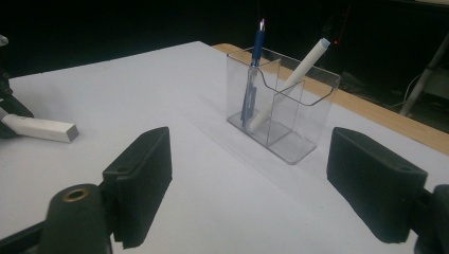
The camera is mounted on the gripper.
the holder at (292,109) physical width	13.2 centimeters.
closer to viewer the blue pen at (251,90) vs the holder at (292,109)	The holder.
